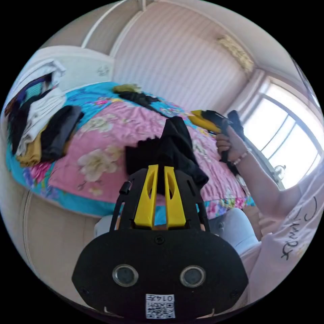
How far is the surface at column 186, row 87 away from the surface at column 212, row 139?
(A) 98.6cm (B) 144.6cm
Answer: B
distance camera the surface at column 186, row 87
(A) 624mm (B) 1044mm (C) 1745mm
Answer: C
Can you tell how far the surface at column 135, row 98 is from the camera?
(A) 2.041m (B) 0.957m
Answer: B
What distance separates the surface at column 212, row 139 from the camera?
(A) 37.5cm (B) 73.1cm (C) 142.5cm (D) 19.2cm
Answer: C
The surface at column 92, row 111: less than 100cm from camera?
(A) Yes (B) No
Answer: A
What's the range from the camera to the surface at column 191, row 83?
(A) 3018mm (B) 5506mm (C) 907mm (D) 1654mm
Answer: D
